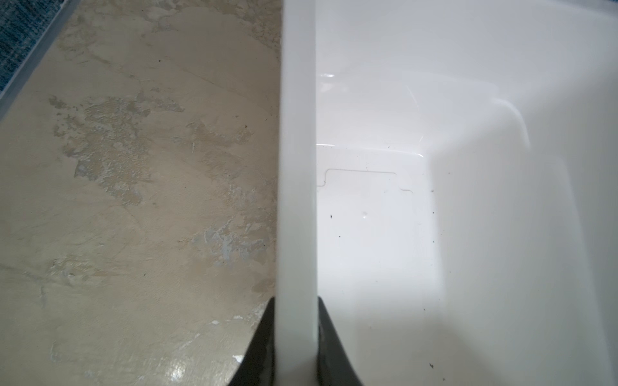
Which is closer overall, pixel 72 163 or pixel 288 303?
pixel 288 303

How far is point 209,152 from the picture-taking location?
24.8 cm

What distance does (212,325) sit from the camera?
0.218 metres

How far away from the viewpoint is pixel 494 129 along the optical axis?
204 millimetres

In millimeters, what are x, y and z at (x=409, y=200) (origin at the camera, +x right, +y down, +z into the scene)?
(131, 16, 251)

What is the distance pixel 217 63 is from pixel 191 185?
0.479 feet

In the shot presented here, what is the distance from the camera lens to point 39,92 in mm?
233

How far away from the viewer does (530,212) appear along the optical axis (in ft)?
0.602

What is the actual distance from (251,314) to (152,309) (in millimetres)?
97

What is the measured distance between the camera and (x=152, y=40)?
0.263 metres

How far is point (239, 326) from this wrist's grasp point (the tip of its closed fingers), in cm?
16.2

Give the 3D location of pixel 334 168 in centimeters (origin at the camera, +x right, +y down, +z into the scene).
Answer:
(4.3, -1.9, 24.4)

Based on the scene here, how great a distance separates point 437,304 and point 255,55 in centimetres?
34.8

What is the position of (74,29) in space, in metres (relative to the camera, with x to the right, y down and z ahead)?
(-0.259, -0.171, 0.251)

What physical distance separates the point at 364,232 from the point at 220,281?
0.161 m

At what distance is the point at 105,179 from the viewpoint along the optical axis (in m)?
0.227

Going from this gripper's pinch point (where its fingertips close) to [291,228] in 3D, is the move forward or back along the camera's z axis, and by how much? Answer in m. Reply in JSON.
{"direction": "back", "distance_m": 0.022}

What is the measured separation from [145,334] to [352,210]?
235mm

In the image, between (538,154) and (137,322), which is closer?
(538,154)

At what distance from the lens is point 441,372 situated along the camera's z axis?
0.727 feet

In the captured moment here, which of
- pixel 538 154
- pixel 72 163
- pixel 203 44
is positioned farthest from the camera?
pixel 203 44

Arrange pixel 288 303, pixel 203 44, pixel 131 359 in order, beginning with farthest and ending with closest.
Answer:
1. pixel 203 44
2. pixel 131 359
3. pixel 288 303

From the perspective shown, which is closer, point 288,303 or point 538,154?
point 288,303

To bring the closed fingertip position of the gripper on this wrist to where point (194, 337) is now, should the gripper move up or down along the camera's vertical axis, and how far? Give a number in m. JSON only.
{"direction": "down", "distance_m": 0.089}

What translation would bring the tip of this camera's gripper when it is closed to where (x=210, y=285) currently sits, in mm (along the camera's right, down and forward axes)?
(-89, 45, 130)

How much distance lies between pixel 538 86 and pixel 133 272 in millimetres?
394

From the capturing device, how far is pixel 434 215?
0.252 m
